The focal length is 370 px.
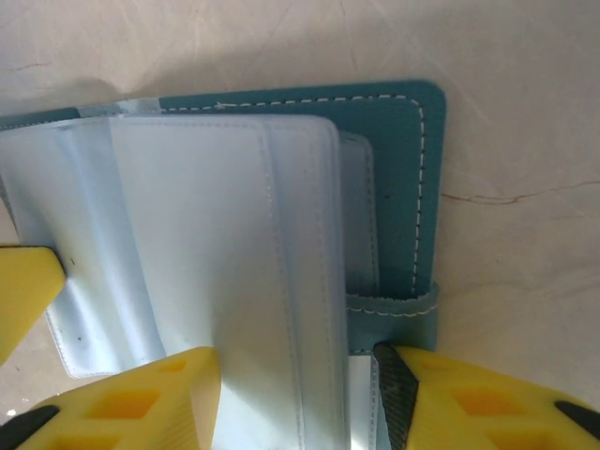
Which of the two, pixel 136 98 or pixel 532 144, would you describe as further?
pixel 136 98

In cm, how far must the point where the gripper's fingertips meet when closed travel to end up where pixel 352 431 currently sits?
2.4

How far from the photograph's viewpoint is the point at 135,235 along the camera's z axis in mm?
106

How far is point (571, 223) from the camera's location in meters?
0.067

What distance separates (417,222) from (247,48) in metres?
0.053

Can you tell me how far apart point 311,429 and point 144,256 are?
6.5 centimetres

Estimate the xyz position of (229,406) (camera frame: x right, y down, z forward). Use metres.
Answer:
(-0.019, 0.051, 0.103)

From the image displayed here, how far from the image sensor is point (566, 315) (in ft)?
0.243

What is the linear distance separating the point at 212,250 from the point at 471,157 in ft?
0.193

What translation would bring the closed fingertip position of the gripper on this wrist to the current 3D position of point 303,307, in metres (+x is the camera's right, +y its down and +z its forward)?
(0.000, -0.018, -0.014)

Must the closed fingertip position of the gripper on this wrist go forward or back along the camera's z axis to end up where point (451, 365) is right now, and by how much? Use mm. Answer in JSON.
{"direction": "back", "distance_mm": 17}

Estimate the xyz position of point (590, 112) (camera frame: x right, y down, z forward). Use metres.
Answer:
(0.048, -0.019, 0.060)

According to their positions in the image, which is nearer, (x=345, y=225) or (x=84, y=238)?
(x=345, y=225)

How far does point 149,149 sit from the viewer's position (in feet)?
0.292

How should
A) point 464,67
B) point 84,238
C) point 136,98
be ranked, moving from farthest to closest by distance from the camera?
point 84,238
point 136,98
point 464,67

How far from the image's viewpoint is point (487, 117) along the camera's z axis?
0.067 meters

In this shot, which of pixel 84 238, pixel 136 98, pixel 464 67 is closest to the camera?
pixel 464 67

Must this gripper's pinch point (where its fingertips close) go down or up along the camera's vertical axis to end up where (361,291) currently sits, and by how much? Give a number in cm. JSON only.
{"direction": "up", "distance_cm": 2.1}

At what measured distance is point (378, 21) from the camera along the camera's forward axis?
0.068 meters

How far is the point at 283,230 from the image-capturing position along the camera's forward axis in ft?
0.247

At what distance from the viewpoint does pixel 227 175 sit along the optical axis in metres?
0.078

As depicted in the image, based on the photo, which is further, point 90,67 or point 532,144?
point 90,67

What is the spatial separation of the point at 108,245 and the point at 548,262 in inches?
4.64

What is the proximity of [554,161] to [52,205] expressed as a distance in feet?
0.456

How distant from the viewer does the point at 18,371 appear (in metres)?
0.213

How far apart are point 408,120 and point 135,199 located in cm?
7.2

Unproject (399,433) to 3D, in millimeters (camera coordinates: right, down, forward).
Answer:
(22, 44, 78)
